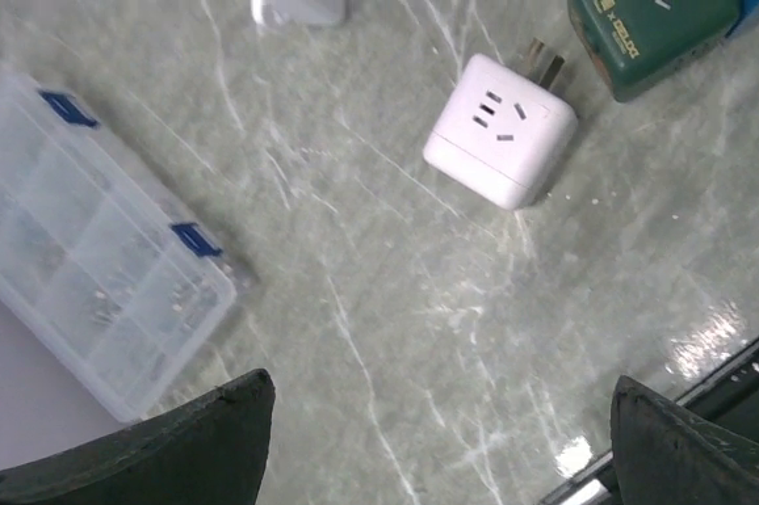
Drag the white plug at <502, 131> horizontally toward the nearest side edge of the frame. Which of its sides is at the back, right or left?
Answer:
Left
Always grabbing the leftmost remaining item in view, which of the dark green cube plug at <641, 36> or the white plug at <502, 131> gets picked second?
Answer:
The dark green cube plug
